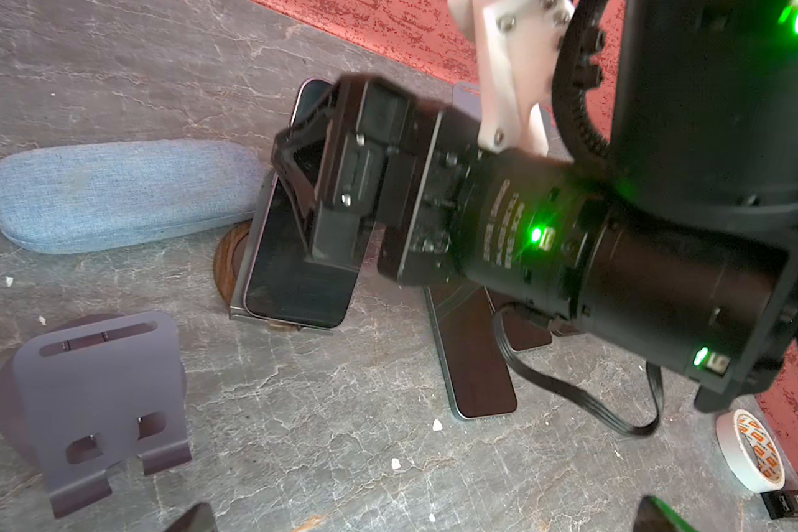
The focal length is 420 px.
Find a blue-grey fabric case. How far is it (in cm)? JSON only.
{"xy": [118, 193], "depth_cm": 26.9}
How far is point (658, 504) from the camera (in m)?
0.090
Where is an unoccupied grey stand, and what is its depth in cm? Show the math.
Location: (104, 405)
Opposite edges: (10, 444), (183, 367)
Size in pixels = √((183 - 10)² + (444 - 367)²) = 189 px
Actual size ≈ 9.5 cm
Distance from the camera = focal length · actual size / size in pixels = 420 · 9.5 / 189 = 21.1 cm
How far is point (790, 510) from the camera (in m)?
0.506
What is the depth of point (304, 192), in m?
0.184
